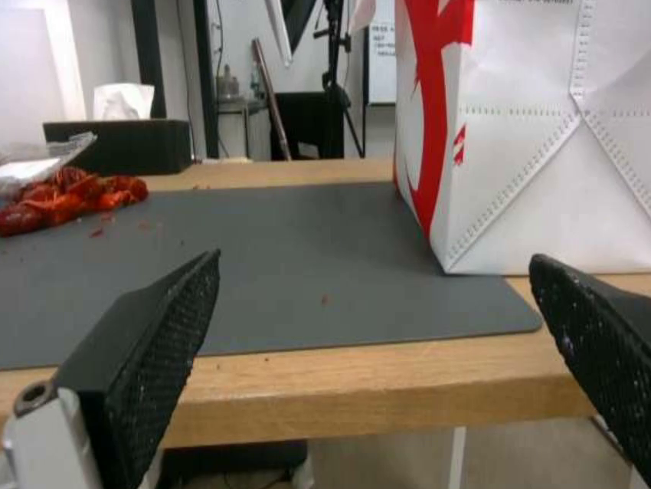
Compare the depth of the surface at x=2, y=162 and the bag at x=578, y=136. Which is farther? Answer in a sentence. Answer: Out of the surface at x=2, y=162 and the bag at x=578, y=136, the one further from the camera is the surface at x=2, y=162.
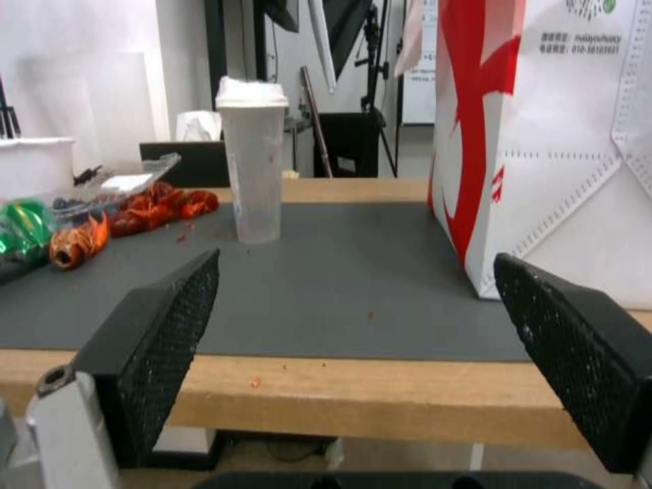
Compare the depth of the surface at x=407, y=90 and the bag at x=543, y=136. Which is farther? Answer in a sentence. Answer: Out of the surface at x=407, y=90 and the bag at x=543, y=136, the one further from the camera is the surface at x=407, y=90.
